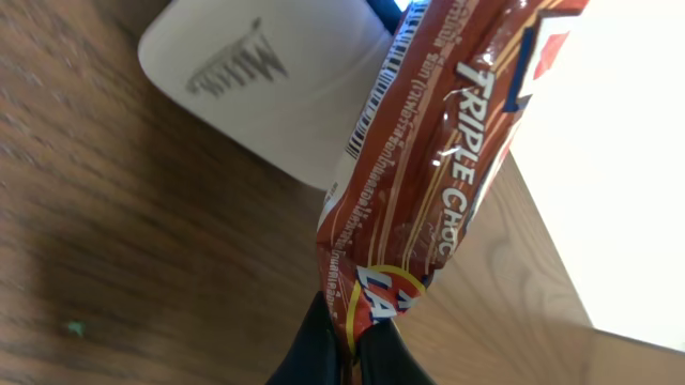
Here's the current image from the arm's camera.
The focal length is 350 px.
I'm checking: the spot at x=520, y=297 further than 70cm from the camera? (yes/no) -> No
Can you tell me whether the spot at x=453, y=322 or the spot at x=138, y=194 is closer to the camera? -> The spot at x=138, y=194
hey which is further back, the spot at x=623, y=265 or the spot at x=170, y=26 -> The spot at x=623, y=265
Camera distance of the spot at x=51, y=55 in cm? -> 8.6cm
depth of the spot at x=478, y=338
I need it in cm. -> 28.4cm
